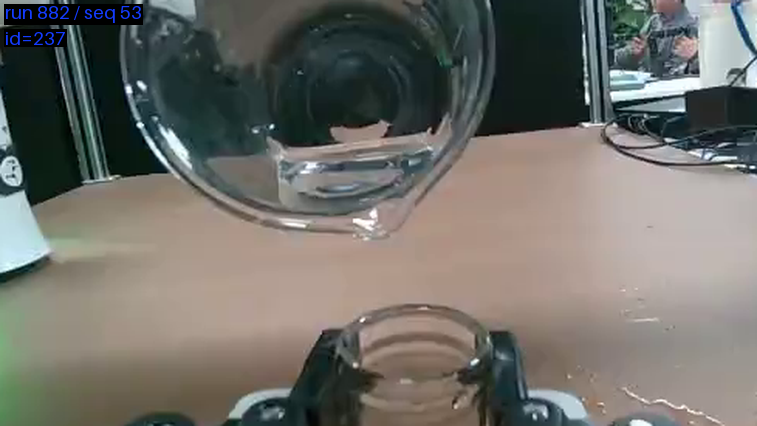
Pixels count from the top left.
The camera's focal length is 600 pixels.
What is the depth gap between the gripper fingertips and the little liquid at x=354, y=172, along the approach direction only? That'd be 5.2 cm.
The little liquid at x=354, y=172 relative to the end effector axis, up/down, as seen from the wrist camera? Looks like 4.2 cm up.
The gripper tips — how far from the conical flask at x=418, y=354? About 0.2 cm from the conical flask at x=418, y=354.
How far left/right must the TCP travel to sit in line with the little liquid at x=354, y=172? 2.5 cm left to line up with the little liquid at x=354, y=172.
